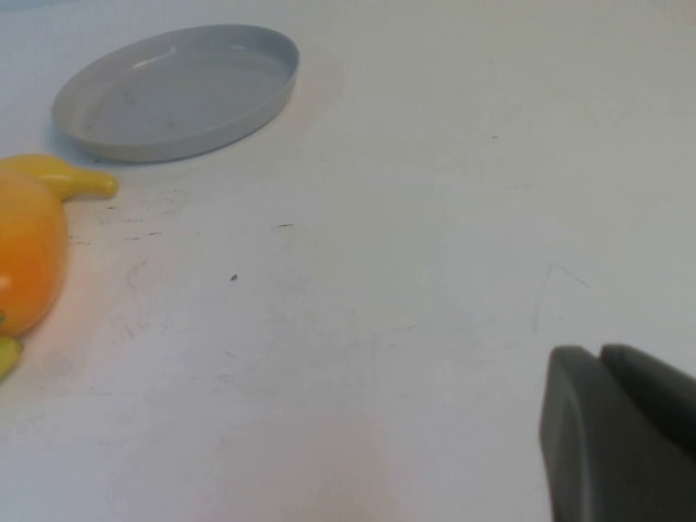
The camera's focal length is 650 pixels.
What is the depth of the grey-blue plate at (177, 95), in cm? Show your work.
Physical span ≈ 17.7 cm
Edges: (57, 124), (298, 64)
Apparent span = √((298 - 57)² + (124 - 64)²) = 248 px
Distance from the camera = focal length × physical span / apparent span = 650 × 17.7 / 248 = 46.4 cm
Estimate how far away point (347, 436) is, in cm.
26.0
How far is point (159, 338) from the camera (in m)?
0.311
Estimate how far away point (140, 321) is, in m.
0.321
